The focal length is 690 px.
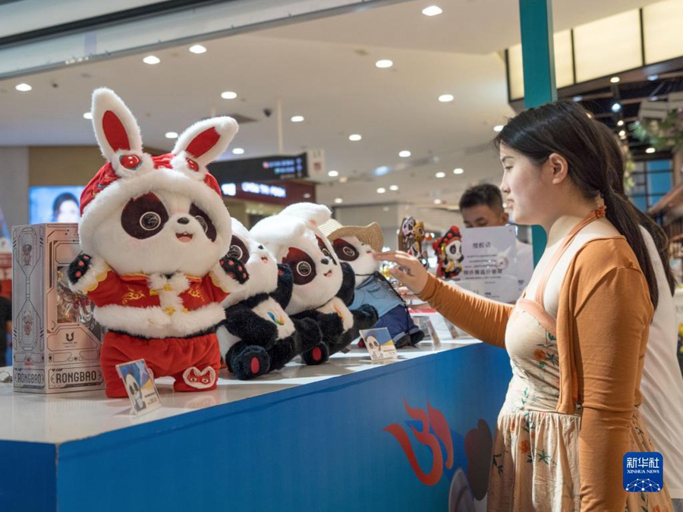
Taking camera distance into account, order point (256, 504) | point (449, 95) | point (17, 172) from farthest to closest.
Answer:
point (17, 172), point (449, 95), point (256, 504)

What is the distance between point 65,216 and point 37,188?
65cm

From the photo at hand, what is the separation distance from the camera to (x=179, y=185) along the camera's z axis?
4.09 ft

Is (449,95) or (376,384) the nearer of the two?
(376,384)

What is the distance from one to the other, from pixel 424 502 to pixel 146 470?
0.90 metres

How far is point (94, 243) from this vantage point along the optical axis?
1.21 meters

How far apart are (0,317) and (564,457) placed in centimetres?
377

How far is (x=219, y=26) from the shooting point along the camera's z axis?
97.2 inches

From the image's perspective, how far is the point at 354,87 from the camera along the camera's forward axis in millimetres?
7305

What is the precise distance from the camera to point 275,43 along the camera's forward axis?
5773 mm

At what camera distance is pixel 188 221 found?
1236 millimetres

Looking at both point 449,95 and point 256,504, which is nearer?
point 256,504

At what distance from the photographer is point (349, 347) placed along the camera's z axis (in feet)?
6.76

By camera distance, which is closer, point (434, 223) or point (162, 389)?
point (162, 389)

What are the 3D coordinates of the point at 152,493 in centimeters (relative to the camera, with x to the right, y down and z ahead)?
(-24, 31, 90)

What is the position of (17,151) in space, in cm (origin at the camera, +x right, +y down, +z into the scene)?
(-445, -144, 951)

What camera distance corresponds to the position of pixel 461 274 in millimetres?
2709

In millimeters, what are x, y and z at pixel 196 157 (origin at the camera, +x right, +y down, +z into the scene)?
(-276, -188, 1325)

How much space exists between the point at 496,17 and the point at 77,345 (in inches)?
175

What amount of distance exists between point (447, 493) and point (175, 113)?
709 cm

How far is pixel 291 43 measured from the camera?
5.79 metres

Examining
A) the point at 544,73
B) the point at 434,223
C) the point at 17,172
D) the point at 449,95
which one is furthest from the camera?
the point at 17,172

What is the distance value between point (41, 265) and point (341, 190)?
13.8 m
